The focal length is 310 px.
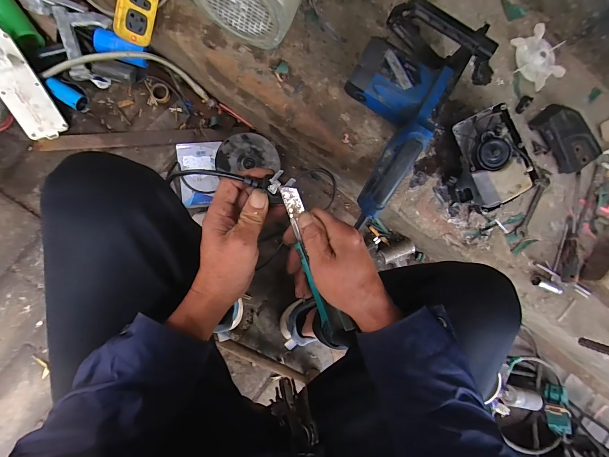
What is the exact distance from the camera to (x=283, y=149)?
778 mm

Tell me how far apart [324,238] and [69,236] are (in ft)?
0.771

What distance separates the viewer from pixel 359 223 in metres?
0.585

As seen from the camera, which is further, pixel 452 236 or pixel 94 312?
pixel 452 236

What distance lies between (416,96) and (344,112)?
145 mm

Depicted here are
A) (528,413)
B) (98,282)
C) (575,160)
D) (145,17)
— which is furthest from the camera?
(528,413)

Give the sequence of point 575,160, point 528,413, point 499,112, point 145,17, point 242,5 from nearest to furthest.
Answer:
1. point 242,5
2. point 145,17
3. point 499,112
4. point 575,160
5. point 528,413

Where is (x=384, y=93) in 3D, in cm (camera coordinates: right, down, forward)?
(14.4, -24.3, 55.3)

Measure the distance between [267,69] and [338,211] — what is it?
369 millimetres

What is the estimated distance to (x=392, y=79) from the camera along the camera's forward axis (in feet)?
1.773

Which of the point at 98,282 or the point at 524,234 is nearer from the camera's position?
the point at 98,282

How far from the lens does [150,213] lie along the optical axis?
0.299m

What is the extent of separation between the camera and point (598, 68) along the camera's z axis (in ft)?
2.415

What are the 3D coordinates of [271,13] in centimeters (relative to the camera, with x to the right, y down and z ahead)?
(-5.3, -33.9, 48.3)

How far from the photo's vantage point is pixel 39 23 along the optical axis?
2.145 ft

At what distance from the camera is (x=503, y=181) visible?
641 mm

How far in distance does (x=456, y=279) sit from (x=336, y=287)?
0.143 meters

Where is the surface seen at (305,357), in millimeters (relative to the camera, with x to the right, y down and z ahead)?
(4, 331, 790)

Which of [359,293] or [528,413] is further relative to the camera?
[528,413]

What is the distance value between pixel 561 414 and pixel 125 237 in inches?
43.01

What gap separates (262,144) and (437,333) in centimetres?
59.1

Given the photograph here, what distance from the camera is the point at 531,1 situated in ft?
2.246

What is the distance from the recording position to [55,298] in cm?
29.0
